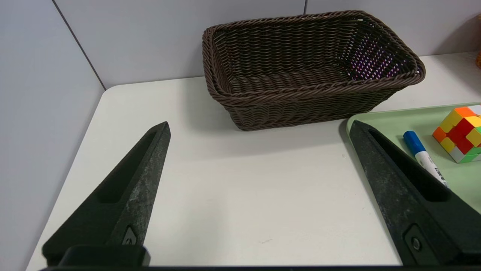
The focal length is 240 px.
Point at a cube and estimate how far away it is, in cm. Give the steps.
Position in the image: (456, 134)
Opposite edges: (456, 108), (456, 162)
Apparent size = 162 - 108 = 54 px
Physical size ~ 7.5 cm
Distance from the camera = focal length * physical size / apparent size = 240 * 7.5 / 54 = 33.3 cm
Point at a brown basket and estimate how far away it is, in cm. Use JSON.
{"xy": [304, 69], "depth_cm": 47.7}
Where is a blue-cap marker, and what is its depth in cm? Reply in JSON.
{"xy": [411, 139], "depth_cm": 34.6}
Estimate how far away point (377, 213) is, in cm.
29.6
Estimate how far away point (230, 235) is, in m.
0.290
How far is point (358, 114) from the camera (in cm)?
38.6
